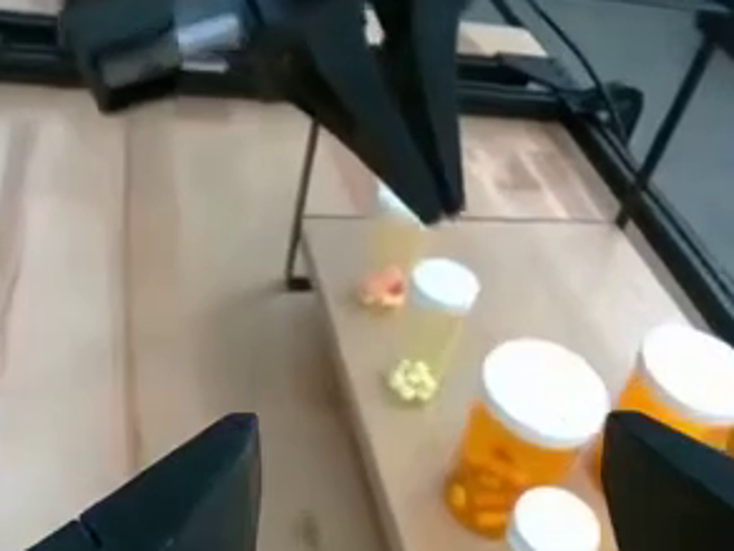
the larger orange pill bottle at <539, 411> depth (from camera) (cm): 26.8
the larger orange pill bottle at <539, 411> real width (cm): 3.9
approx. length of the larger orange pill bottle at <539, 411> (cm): 7.6
